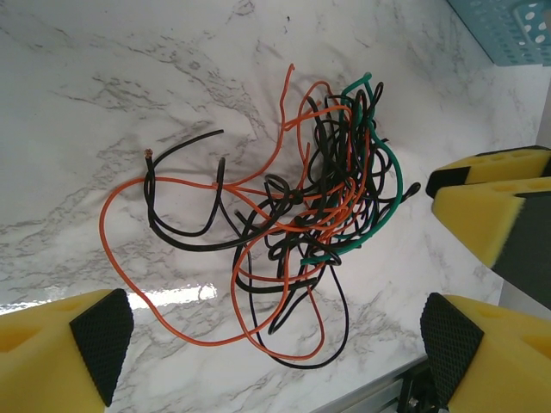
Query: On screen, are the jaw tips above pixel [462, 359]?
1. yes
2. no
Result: 1. yes
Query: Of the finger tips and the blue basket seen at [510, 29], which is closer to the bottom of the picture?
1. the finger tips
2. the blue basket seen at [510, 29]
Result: 1. the finger tips
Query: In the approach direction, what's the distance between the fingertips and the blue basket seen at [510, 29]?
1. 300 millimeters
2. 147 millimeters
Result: 1. 300 millimeters
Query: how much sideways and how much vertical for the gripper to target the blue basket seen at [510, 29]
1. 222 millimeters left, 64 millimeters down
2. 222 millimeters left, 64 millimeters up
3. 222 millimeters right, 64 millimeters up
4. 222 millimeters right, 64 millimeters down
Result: 3. 222 millimeters right, 64 millimeters up
